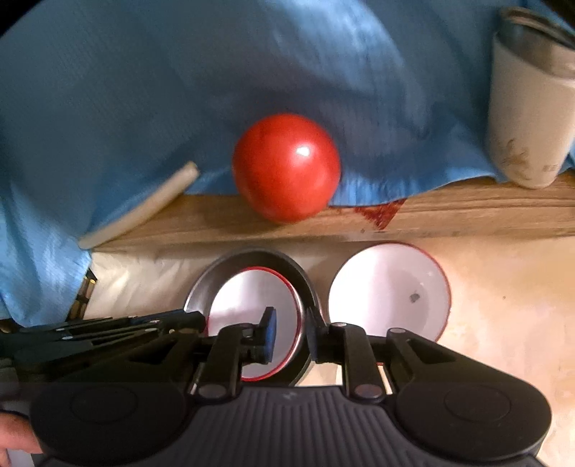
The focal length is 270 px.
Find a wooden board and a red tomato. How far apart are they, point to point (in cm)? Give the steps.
Wooden board: at (480, 206), depth ≈ 13.8 cm
Red tomato: at (286, 169), depth ≈ 13.8 cm
Gap across the image ≈ 12.5 cm
Depth gap = 13.8 − 13.8 = 0.0 cm
Straight-line distance = √(gap across the image² + depth gap²) = √(12.5² + 0.0²) = 12.5 cm
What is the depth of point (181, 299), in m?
0.28
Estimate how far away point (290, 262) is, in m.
0.19
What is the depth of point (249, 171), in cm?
14.4
